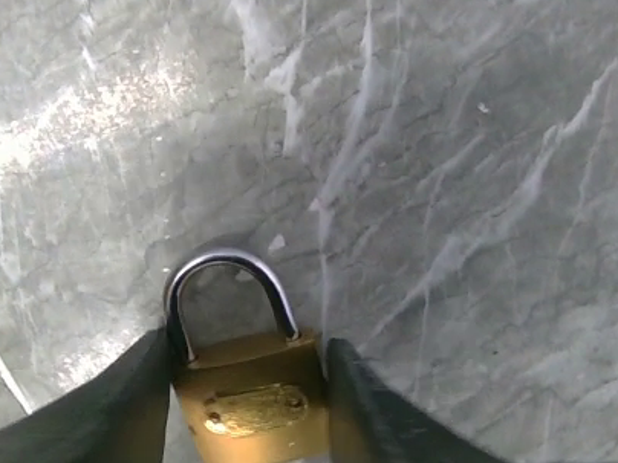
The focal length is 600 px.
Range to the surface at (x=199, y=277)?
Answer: 146 millimeters
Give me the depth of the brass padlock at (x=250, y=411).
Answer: 143 millimeters
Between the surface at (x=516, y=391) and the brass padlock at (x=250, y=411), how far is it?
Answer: 71 millimeters
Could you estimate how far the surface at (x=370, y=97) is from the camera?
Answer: 137 millimeters
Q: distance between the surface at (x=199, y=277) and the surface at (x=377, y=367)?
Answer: 52 millimeters
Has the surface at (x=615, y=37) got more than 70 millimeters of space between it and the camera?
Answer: yes
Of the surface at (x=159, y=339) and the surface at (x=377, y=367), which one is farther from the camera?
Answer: the surface at (x=377, y=367)
